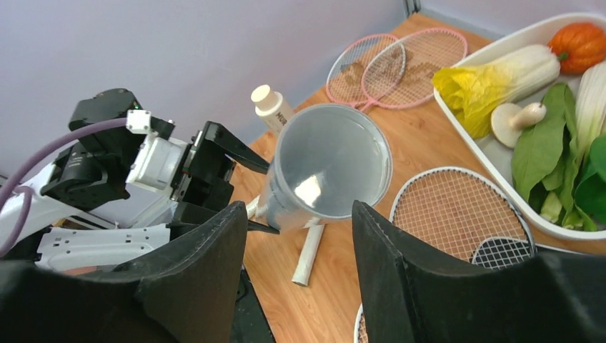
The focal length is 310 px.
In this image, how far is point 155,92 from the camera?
686 millimetres

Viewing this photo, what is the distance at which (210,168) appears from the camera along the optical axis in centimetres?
34.2

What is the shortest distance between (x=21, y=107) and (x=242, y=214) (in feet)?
2.287

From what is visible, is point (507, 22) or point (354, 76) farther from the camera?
point (354, 76)

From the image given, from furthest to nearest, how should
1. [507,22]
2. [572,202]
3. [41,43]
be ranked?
[507,22] > [41,43] > [572,202]

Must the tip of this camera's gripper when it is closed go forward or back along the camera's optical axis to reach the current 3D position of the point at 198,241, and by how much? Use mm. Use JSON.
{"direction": "back", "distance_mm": 56}

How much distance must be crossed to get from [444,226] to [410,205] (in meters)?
0.067

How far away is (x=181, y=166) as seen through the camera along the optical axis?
31.6 cm

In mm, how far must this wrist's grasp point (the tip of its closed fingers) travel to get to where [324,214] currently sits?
28

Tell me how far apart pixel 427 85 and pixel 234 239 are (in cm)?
63.8

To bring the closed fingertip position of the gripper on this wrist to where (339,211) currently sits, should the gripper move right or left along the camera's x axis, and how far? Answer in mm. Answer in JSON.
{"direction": "right", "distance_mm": 27}

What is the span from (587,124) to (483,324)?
0.558 m

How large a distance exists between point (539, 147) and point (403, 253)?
473mm

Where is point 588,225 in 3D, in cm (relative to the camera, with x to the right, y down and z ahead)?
(34.7, 6.7, 36.5)

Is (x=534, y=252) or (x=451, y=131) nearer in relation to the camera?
(x=534, y=252)

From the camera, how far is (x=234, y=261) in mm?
126

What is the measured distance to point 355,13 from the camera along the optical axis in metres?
0.786

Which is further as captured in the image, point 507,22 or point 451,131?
point 507,22

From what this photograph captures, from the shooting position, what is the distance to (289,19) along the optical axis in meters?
0.721

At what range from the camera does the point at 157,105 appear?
706 mm

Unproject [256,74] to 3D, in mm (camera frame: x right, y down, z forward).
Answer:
(-108, -238, 768)

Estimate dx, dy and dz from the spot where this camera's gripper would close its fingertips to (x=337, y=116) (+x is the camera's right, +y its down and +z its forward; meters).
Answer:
(0.027, -0.048, 0.023)

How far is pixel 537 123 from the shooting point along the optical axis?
460 mm

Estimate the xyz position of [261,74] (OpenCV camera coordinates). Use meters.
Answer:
(-0.096, -0.240, 0.775)

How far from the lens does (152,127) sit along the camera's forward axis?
0.274m

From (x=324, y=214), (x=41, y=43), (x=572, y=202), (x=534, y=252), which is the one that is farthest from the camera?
(x=41, y=43)

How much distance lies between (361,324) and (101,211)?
2.354 ft
